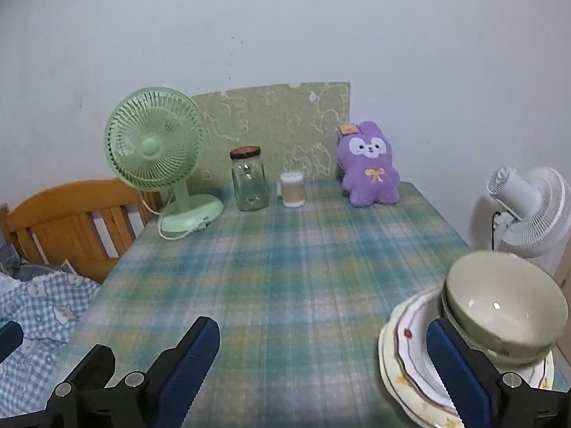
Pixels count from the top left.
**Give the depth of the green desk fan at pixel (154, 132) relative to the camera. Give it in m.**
approx. 0.428 m

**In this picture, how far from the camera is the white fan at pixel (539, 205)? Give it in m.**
approx. 0.619 m

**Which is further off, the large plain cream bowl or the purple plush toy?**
the purple plush toy

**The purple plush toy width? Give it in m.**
approx. 0.120 m

